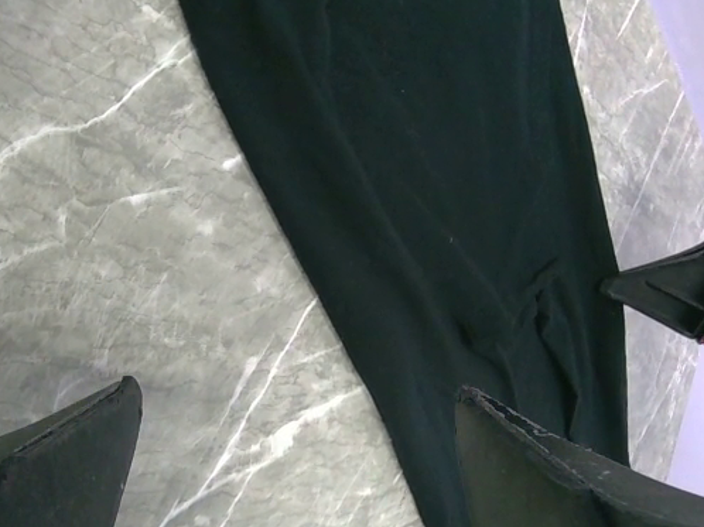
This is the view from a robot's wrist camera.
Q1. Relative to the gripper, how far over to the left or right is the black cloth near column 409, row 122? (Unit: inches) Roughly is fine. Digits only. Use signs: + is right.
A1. 2

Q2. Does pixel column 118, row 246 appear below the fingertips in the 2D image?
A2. no

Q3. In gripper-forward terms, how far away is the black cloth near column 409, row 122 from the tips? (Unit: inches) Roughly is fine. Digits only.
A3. 8

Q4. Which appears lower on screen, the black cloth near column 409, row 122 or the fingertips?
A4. the fingertips

